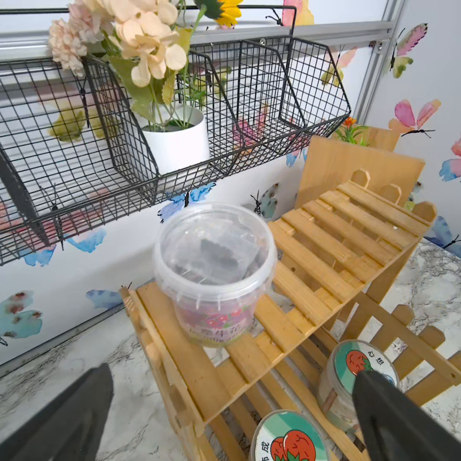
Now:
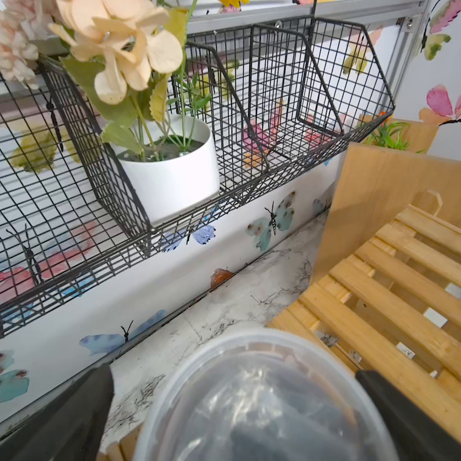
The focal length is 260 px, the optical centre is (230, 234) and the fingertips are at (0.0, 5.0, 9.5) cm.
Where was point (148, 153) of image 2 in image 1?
[159, 128]
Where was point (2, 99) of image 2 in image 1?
[55, 82]
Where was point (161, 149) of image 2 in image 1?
[167, 128]
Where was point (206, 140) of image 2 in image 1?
[200, 122]
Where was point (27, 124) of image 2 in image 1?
[70, 102]
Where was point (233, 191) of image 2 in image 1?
[217, 160]
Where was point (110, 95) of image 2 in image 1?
[140, 81]
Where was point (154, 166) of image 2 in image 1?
[162, 135]
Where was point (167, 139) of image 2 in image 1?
[172, 122]
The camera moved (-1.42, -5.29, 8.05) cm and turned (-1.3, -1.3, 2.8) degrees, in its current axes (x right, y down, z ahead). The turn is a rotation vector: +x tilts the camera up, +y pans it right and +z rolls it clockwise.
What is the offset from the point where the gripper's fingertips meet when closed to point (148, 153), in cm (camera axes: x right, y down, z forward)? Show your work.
In image 1: (159, 128)
Lens distortion: small, but non-square pixels can throw off triangulation
Depth ≈ 19.6 cm
Right of the camera ≈ -6.2 cm
Down from the camera ≈ -5.7 cm
Offset = (right, down, depth) - fingertips = (-6.2, -5.7, 19.6) - (0.0, 5.0, 9.5) = (-6.2, -10.7, 10.1) cm
Between the fingers? no
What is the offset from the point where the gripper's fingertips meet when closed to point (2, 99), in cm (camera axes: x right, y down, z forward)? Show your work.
In image 1: (55, 82)
Lens distortion: small
Corrected for the turn = (55, 82) rotated by (1.3, 1.3, -2.8) degrees = (54, 85)
Disparity in x = 54 - 2 = 52 px
Pixels from centre = 54 - 230 = -176 px
Depth = (focal length * move right - pixels from centre * move ahead) / disparity = (260 * (-1.42) - (-176) * 8.05) / 52 = (-369.2 - (-1416.8)) / 52 = 1047.6 / 52 = 20.1 cm
Right of the camera ≈ -17.8 cm
Down from the camera ≈ -9.8 cm
Offset = (right, down, depth) - fingertips = (-17.8, -9.8, 20.1) - (0.0, 5.0, 9.5) = (-17.8, -14.8, 10.6) cm
Between the fingers? no
